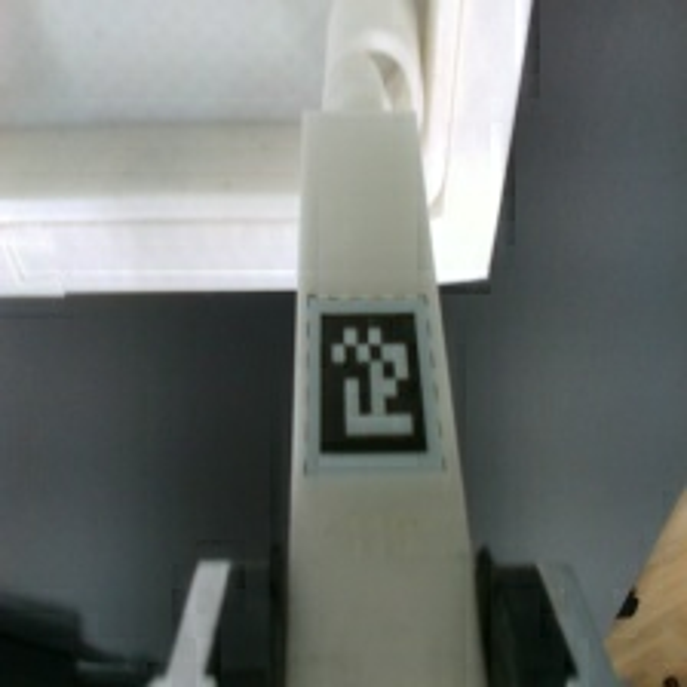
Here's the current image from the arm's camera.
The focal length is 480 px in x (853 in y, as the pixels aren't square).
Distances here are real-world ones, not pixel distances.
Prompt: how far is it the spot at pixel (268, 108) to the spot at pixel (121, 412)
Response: 15.2 cm

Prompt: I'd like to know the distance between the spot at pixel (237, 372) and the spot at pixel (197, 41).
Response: 11.1 cm

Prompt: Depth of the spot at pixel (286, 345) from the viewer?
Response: 25.4 cm

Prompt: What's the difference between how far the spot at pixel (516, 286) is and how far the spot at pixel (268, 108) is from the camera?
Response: 4.5 cm

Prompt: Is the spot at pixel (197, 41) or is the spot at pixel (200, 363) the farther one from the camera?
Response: the spot at pixel (200, 363)

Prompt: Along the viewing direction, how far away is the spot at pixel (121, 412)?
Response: 27.9 cm

